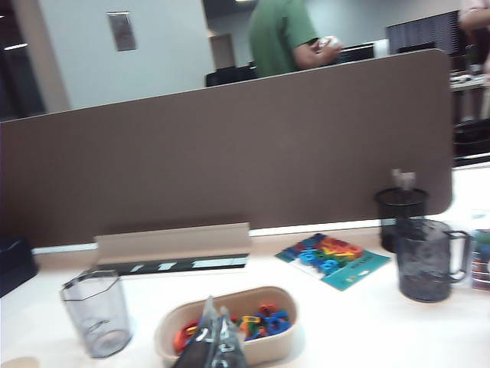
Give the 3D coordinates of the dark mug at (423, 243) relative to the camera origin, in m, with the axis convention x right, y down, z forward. [0.235, 0.082, 0.475]
